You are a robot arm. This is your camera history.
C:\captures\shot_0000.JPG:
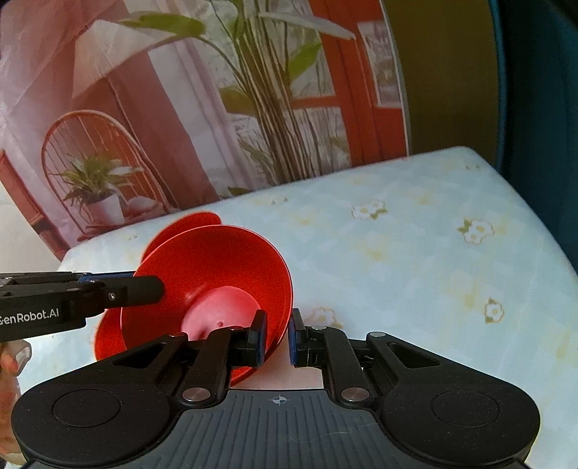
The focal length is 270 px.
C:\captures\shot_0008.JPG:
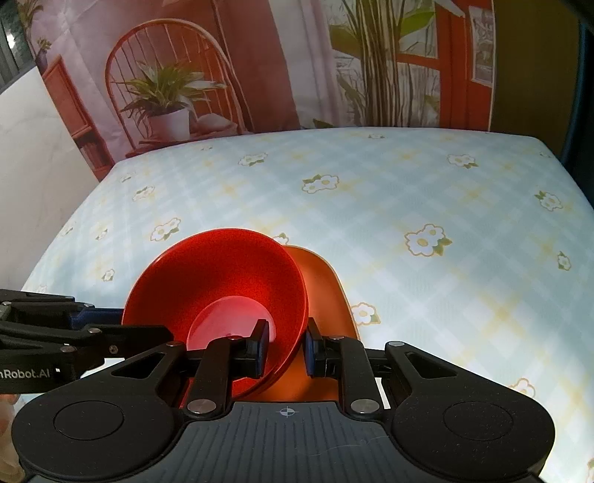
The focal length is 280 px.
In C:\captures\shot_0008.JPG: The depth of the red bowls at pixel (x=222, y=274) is 0.19m.
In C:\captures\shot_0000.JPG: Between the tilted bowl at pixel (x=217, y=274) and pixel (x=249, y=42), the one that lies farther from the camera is pixel (x=249, y=42).
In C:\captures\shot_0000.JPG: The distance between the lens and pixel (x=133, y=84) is 0.39m.
